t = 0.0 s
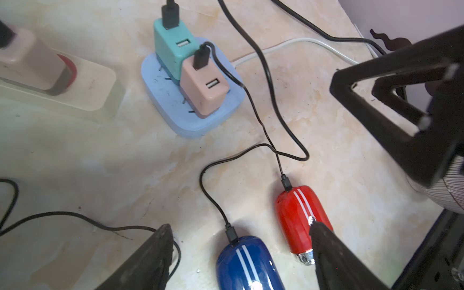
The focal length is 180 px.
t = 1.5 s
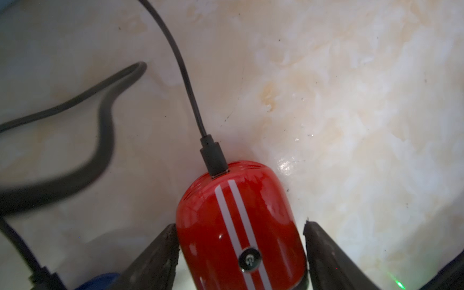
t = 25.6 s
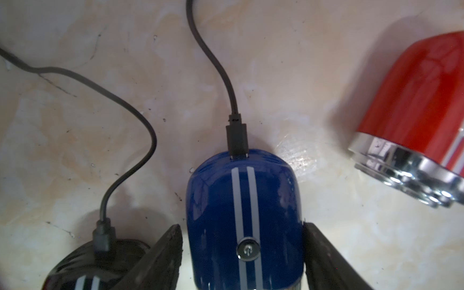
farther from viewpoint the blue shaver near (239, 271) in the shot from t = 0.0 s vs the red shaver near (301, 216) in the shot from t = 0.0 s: The red shaver.
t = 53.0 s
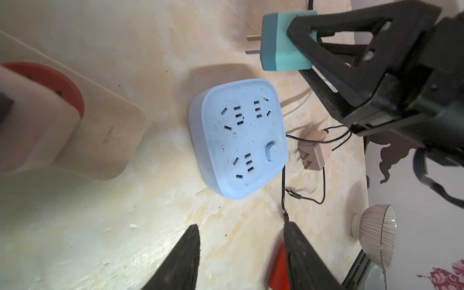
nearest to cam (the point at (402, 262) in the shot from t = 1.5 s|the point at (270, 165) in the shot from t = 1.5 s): The point at (270, 165) in the shot from t = 1.5 s.
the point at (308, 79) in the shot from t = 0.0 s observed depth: 29.1 centimeters.
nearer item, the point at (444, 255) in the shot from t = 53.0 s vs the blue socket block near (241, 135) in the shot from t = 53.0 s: The blue socket block near (241, 135) in the shot from t = 53.0 s.
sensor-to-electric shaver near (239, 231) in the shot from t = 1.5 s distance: 7.3 centimeters.
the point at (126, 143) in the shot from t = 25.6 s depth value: 10.0 centimeters.
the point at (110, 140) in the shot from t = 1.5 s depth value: 9.5 centimeters.
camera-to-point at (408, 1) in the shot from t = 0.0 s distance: 34.0 centimeters.
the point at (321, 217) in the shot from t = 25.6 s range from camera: 11.3 centimeters.
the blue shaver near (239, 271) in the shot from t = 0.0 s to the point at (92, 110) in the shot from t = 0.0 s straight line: 18.8 centimeters.
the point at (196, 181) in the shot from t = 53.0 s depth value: 17.0 centimeters.
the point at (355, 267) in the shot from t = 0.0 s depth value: 6.6 centimeters.
